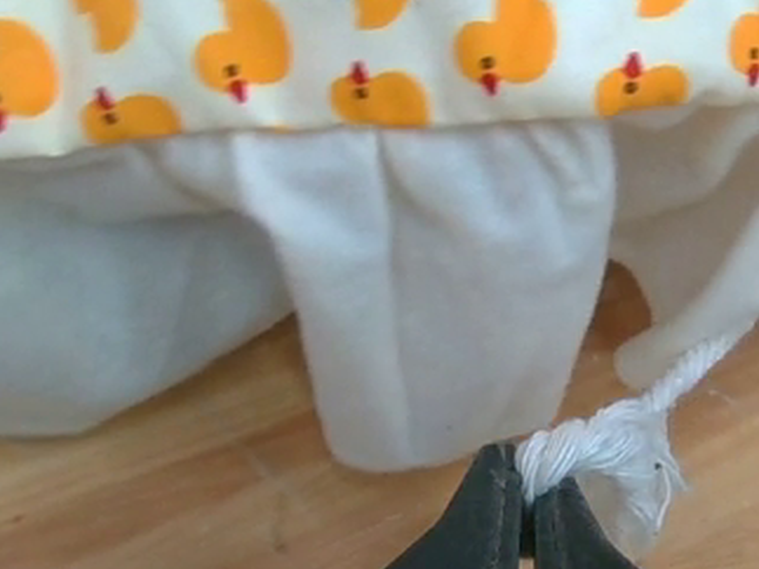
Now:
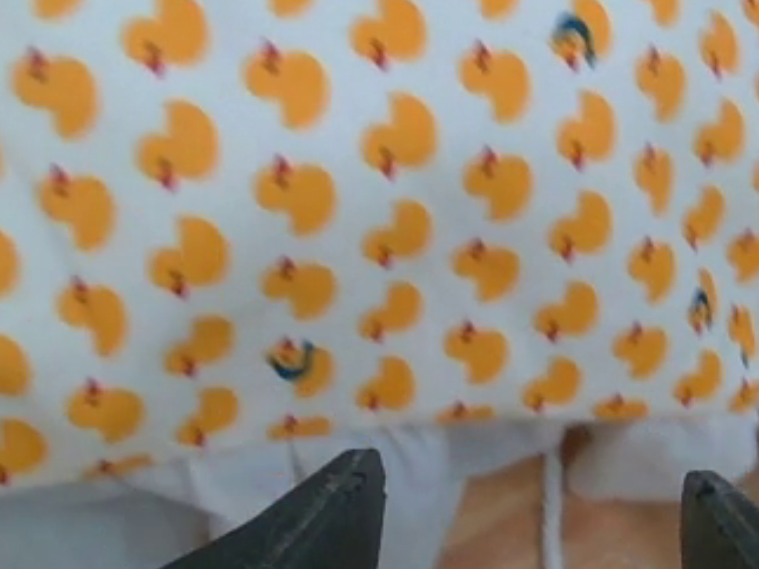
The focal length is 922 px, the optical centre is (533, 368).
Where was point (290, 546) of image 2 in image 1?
on the gripper
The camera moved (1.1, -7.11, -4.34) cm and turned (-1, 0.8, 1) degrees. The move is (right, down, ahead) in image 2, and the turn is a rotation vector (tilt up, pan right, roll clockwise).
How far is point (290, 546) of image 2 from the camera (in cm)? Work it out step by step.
Match in image 1: it moves with the camera, so can't triangulate
Estimated depth ≈ 10.2 cm
